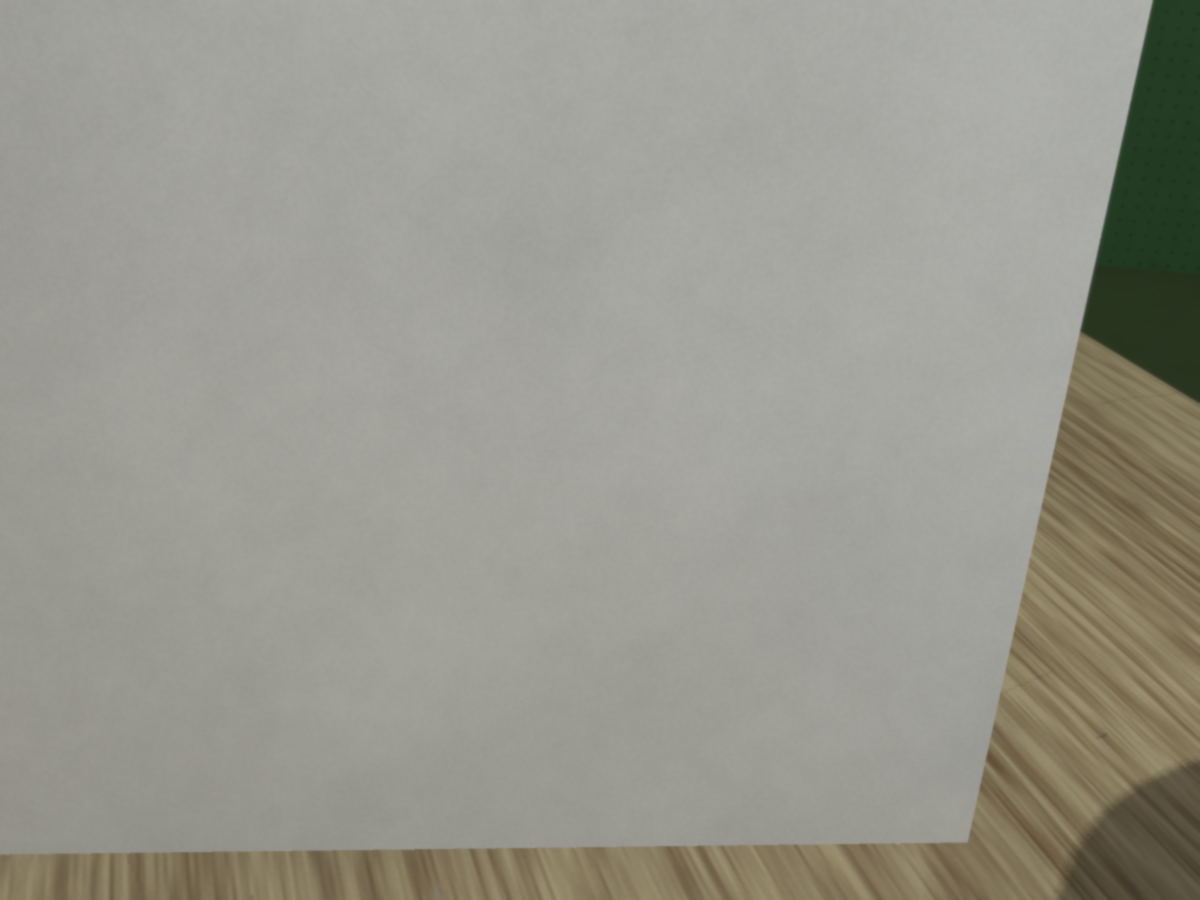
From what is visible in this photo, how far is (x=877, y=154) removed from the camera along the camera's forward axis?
0.718 feet

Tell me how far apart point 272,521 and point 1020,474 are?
135mm

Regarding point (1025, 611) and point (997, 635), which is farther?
point (1025, 611)

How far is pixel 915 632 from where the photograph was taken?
26.2 centimetres

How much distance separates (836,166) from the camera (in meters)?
0.219

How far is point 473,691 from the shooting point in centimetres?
26.1

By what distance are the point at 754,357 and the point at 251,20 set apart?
97 mm

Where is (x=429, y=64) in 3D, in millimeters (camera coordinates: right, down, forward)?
(-26, -59, 208)

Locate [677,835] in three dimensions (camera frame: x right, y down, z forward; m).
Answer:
(0.016, 0.080, 0.281)

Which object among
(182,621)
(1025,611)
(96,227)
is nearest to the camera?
(96,227)

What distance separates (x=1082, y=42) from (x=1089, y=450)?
27.4 cm

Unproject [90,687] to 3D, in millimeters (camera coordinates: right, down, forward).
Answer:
(-96, 45, 254)

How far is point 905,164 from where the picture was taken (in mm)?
220

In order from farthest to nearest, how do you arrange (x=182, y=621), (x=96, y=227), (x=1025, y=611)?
(x=1025, y=611)
(x=182, y=621)
(x=96, y=227)

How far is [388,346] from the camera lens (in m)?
0.228

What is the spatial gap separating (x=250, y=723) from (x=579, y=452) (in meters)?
0.085

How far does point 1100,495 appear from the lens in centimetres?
43.3

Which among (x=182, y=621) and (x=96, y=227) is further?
(x=182, y=621)

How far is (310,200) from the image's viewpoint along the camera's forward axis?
0.708 feet

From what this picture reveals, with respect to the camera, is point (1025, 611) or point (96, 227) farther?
point (1025, 611)

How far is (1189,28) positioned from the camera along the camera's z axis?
296.4 centimetres

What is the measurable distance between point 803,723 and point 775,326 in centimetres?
8.5

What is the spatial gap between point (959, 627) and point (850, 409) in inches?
2.11
